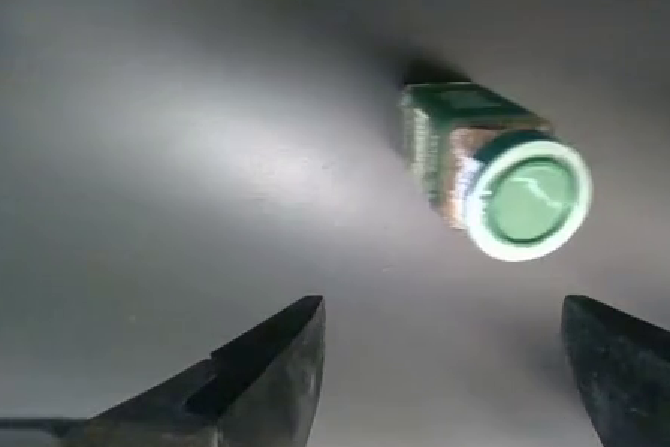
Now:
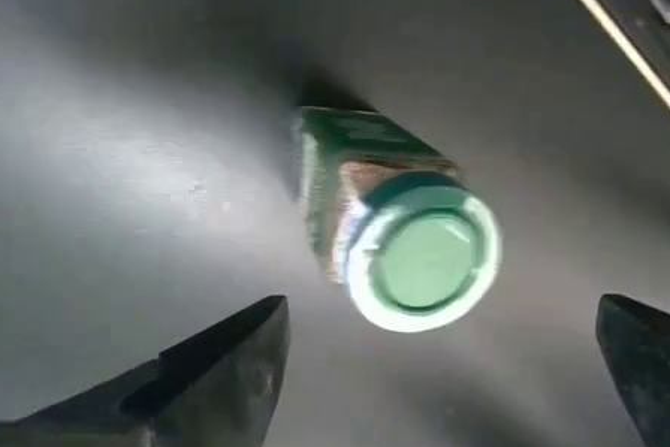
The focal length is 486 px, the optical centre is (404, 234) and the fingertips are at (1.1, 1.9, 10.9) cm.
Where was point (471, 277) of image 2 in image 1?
[567, 211]
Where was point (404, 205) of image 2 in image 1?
[506, 159]
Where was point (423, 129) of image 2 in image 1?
[521, 90]
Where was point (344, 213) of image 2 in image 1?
[459, 170]
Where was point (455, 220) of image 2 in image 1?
[549, 166]
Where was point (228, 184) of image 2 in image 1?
[351, 157]
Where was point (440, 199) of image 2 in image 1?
[535, 151]
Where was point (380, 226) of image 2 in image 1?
[488, 178]
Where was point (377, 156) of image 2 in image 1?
[480, 121]
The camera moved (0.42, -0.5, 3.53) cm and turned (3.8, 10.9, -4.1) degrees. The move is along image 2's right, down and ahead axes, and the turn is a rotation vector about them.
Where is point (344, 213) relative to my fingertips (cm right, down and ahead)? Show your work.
In image 1: (459, 170)
Lens distortion: small
With the camera's turn undone = (459, 170) rotated by (-3.8, -10.9, 4.1) degrees = (369, 204)
Parallax in x = 369 − 344 = 25 px
Pixels from centre = 369 − 404 = -35 px
Depth = (focal length × move right − pixels from centre × move ahead) / parallax = (486 × 0.42 − (-35) × 3.53) / 25 = (204.12 − (-123.55)) / 25 = 327.67 / 25 = 13.1 cm
Right of the camera = (x − centre x) × depth / focal length = (344 − 404) × 13.1 / 486 = -1.6 cm
Down from the camera = (y − centre y) × depth / focal length = (213 − 234) × 13.1 / 486 = -0.6 cm
Offset = (right, down, depth) − fingertips = (-1.6, -0.6, 13.1) − (1.1, 1.9, 10.9) = (-2.7, -2.5, 2.2) cm
Between the fingers? no
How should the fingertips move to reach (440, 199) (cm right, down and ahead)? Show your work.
In image 1: (535, 151)
Lens distortion: small
With the camera's turn undone = (535, 151) rotated by (-3.8, -10.9, 4.1) degrees = (443, 192)
Parallax in y = 192 − 199 = -7 px, too small to triangulate
Depth by eye ≈ 12.4 cm
Right of the camera = (x − centre x) × depth / focal length = (440 − 404) × 12.4 / 486 = 0.9 cm
Down from the camera = (y − centre y) × depth / focal length = (199 − 234) × 12.4 / 486 = -0.9 cm
Offset = (right, down, depth) − fingertips = (0.9, -0.9, 12.4) − (1.1, 1.9, 10.9) = (-0.2, -2.8, 1.5) cm
Between the fingers? no
